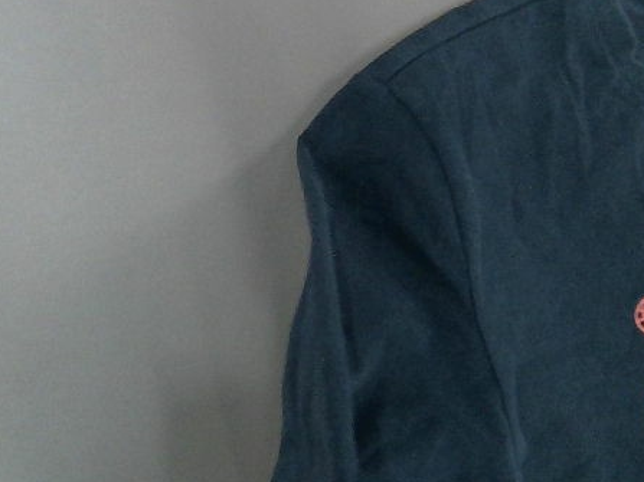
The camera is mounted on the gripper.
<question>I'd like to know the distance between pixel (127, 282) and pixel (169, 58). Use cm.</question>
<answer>10.7 cm.</answer>
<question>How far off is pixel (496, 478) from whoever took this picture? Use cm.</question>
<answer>23.8 cm.</answer>
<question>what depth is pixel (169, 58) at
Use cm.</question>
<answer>30.6 cm.</answer>
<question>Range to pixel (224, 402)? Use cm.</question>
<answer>26.4 cm.</answer>
